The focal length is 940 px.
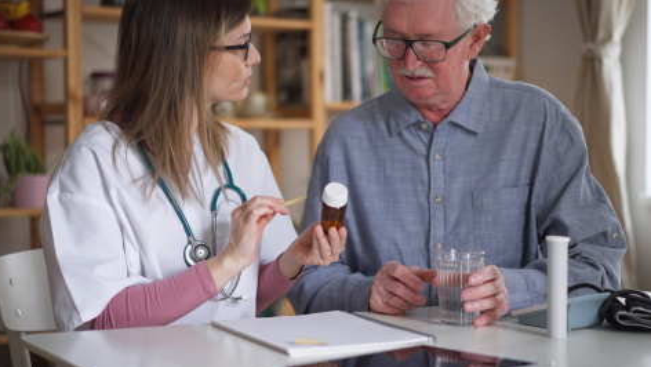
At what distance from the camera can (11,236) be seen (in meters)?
3.41

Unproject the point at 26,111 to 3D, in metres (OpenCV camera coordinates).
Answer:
(-1.08, -0.26, 3.41)

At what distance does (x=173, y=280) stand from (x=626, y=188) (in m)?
2.38

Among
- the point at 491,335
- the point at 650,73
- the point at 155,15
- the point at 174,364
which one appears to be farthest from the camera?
the point at 650,73

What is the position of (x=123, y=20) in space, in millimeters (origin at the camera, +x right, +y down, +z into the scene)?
(-416, -336, 1931)

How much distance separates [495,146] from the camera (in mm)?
2064

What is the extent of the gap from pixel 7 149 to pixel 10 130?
24cm

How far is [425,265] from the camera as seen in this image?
2.03 meters

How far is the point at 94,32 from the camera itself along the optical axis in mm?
3535

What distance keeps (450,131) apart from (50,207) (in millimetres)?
870

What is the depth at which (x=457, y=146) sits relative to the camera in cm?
207

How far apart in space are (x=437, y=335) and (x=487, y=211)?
57 centimetres

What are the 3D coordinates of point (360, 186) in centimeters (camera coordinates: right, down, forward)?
(8, 1, 211)

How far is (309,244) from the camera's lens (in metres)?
1.81

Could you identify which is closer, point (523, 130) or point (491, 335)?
point (491, 335)

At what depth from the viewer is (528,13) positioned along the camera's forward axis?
4089mm

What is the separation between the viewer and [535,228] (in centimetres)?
202

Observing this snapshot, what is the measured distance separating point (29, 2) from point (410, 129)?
1.81 metres

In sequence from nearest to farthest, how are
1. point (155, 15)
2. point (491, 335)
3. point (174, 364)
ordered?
point (174, 364) < point (491, 335) < point (155, 15)

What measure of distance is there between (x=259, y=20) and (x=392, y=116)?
1528 millimetres

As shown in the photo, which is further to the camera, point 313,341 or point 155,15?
point 155,15

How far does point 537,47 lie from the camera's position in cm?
405
